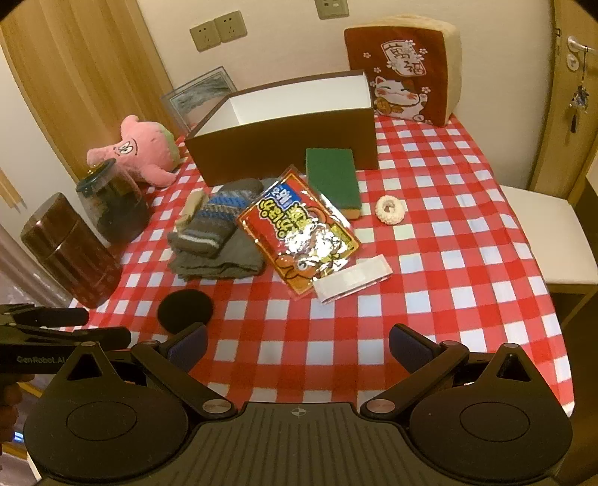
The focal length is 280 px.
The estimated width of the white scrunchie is 44 mm.
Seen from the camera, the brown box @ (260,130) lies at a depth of 426 mm.
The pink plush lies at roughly 537 mm from the camera.
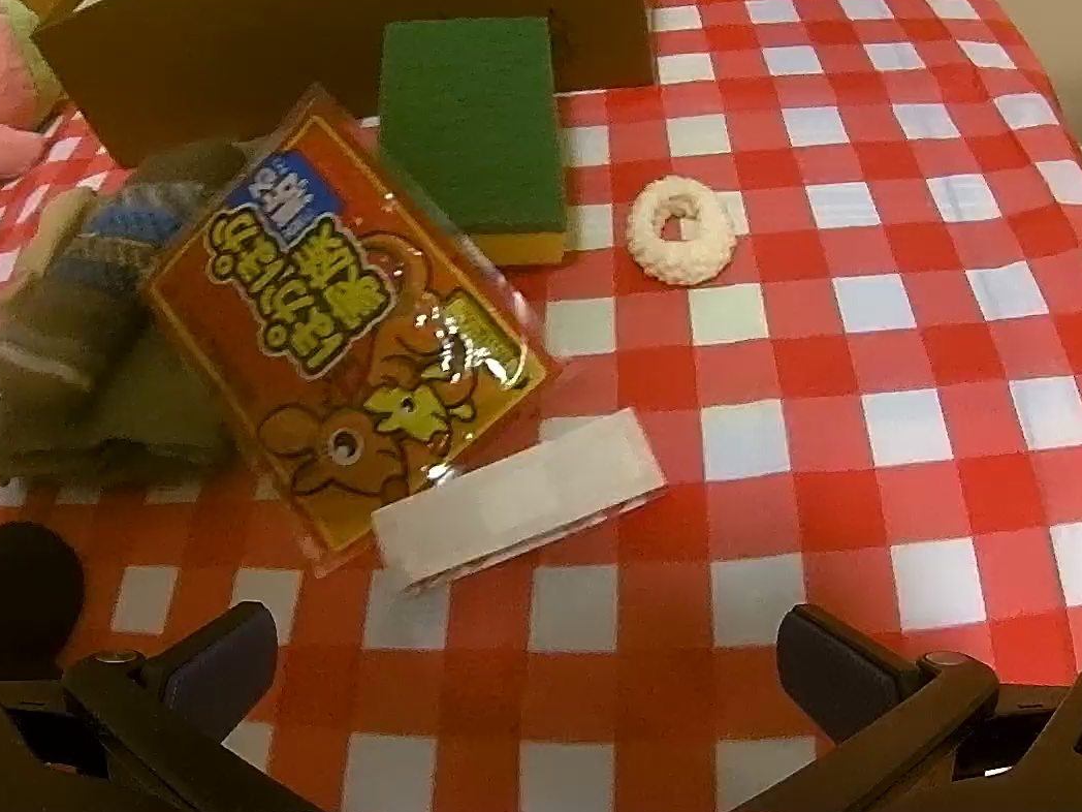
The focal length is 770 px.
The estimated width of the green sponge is 68 mm.
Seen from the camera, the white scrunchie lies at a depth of 278 mm.
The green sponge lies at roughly 285 mm from the camera.
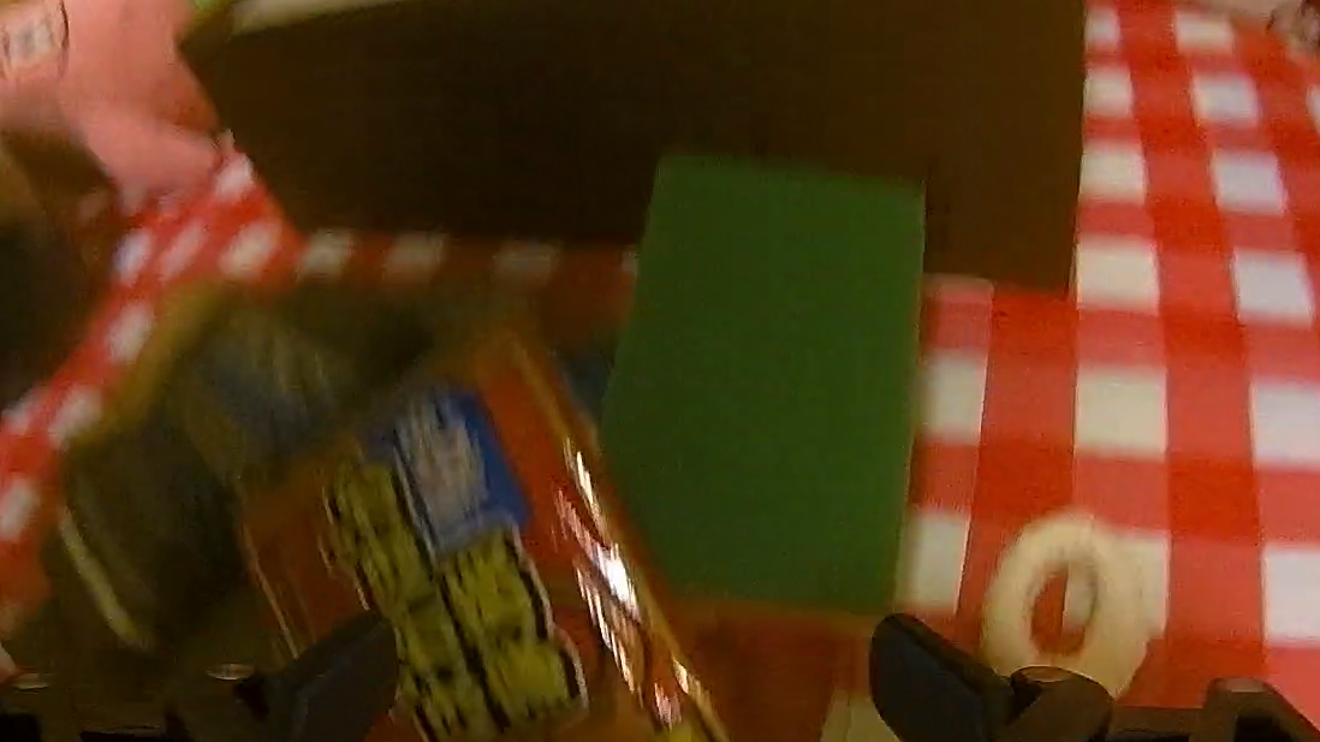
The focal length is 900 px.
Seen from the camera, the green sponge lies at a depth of 199 mm.
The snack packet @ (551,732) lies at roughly 186 mm from the camera.
